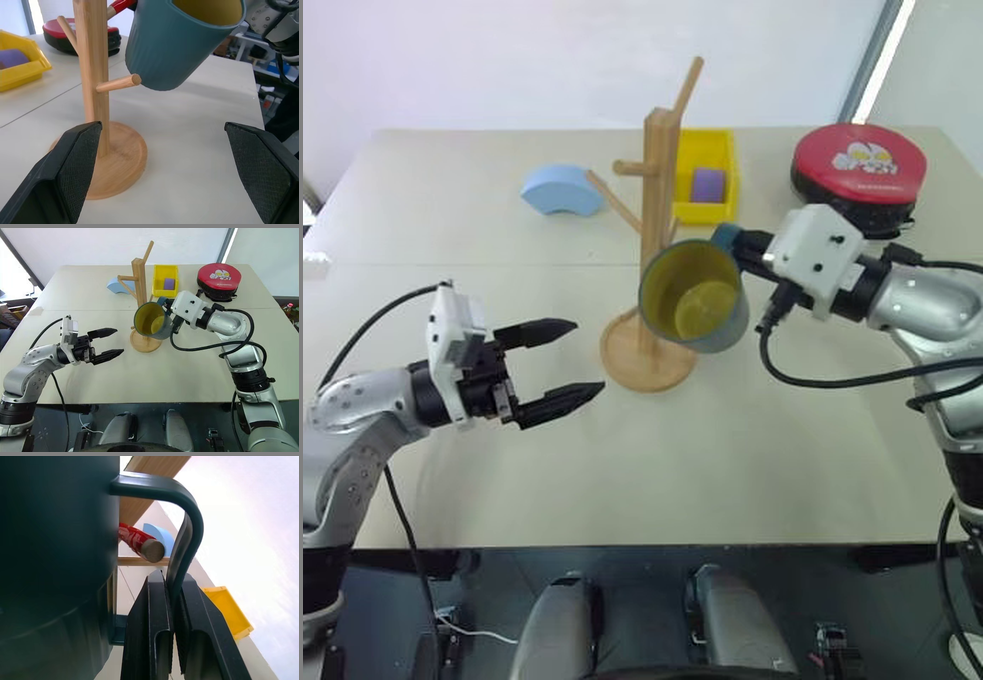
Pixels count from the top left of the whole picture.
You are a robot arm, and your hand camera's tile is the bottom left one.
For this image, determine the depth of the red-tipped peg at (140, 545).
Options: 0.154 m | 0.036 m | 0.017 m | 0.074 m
0.074 m
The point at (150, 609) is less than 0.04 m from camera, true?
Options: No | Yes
No
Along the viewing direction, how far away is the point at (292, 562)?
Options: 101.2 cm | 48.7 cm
48.7 cm
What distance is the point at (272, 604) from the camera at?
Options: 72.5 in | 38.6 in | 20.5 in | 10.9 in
20.5 in
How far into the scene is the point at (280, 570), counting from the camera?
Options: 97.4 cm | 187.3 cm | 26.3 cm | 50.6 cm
50.6 cm
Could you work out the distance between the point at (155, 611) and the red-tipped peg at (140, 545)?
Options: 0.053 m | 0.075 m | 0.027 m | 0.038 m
0.027 m
